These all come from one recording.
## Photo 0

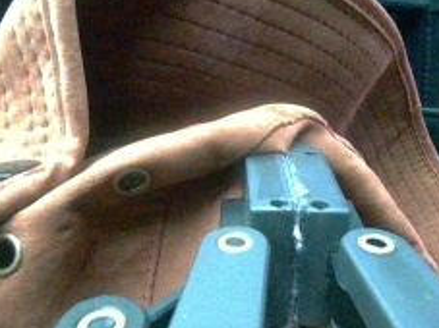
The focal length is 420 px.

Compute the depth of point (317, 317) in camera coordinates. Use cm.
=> 8.6 cm or so.
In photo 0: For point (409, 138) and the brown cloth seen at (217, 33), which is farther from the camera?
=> Point (409, 138) is farther.
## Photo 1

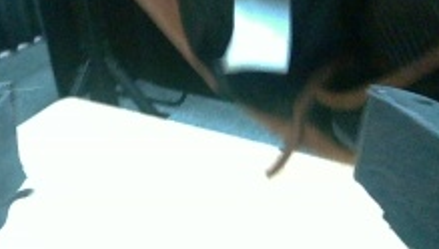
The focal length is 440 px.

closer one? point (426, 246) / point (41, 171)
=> Point (426, 246) is closer.
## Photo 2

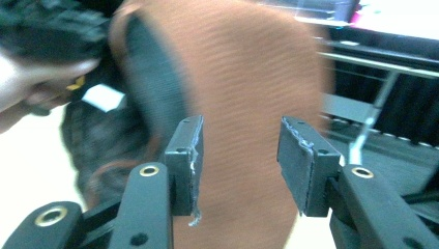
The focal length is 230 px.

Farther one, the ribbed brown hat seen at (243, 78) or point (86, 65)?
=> My answer is point (86, 65).
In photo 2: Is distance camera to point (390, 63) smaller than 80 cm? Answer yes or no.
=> no
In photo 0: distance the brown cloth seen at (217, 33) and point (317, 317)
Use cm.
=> Around 12.1 cm, point to point.
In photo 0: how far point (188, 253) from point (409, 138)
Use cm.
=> That's roughly 15.8 cm.
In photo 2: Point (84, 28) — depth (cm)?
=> 18.6 cm or so.
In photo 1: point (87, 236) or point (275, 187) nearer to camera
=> Point (87, 236), by the look of it.
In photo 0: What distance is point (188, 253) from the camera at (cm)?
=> Looks like 10.7 cm.
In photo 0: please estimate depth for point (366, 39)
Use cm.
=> Point (366, 39) sits about 19.0 cm away.
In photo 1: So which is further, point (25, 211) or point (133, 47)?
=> Looks like point (133, 47).
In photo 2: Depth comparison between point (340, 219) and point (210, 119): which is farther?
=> point (210, 119)
